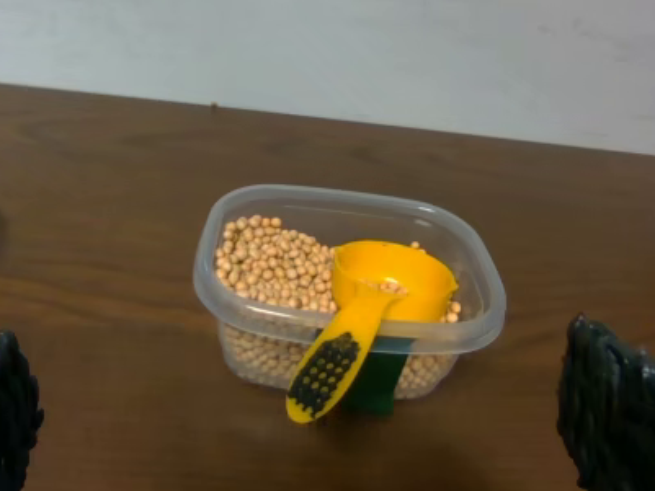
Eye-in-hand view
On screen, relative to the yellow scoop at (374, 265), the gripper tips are lower.
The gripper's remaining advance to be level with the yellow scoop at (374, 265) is 19.5cm.
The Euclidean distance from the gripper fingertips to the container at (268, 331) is 14.5cm.
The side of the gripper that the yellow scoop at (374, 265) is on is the right.
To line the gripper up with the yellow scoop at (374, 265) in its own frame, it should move 5.2cm right and 9.5cm down.
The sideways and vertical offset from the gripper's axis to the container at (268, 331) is 0.8cm left and 8.3cm down.
